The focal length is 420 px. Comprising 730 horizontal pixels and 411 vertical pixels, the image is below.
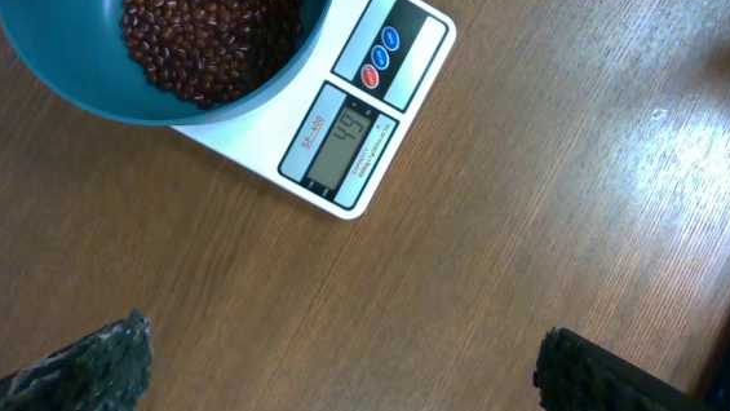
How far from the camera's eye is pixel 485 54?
0.296m

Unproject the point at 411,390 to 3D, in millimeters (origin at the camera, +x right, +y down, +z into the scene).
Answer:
(31, 125, 284)

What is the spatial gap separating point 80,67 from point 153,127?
7.4 cm

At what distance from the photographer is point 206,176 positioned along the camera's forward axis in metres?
0.289

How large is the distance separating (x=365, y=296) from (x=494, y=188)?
0.380 ft

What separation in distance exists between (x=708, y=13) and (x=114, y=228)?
1.461ft

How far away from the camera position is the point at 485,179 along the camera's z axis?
29.2cm

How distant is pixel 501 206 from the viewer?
0.956 ft

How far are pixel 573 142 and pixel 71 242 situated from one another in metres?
0.357

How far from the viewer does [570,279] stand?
0.290m

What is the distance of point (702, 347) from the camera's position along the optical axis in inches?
11.40

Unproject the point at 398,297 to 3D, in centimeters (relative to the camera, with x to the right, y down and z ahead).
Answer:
(2.3, 6.3, 28.7)

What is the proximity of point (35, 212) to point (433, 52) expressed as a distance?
298 millimetres

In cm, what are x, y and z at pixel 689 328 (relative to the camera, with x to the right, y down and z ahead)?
(22.0, 8.4, 29.0)

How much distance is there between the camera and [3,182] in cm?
28.6

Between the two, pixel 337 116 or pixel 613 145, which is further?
pixel 613 145

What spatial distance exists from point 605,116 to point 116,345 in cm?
31.8

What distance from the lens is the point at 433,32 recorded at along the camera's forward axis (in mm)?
279

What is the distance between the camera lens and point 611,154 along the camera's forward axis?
0.294 metres

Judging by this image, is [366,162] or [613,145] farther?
[613,145]
